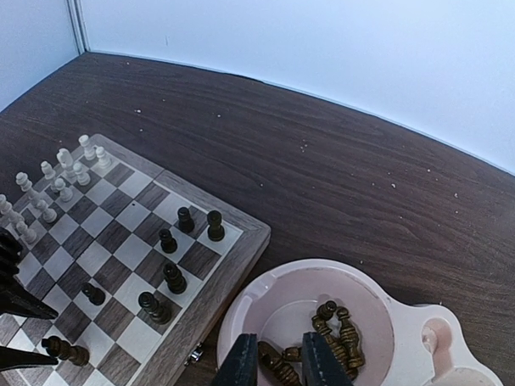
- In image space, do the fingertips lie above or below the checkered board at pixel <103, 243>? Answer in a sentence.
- The fingertips appear below the checkered board at pixel <103, 243> in the image.
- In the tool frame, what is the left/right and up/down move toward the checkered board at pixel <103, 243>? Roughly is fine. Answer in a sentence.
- The sideways and vertical offset from the gripper's axis to the checkered board at pixel <103, 243> is 0.17 m left and 0.06 m down.
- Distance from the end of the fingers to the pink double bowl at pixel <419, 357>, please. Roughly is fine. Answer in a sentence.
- The straight-line distance between the gripper tips and the pink double bowl at pixel <419, 357> is 0.17 m.
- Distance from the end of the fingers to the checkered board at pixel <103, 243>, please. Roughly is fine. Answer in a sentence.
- The straight-line distance between the gripper tips and the checkered board at pixel <103, 243> is 0.23 m.
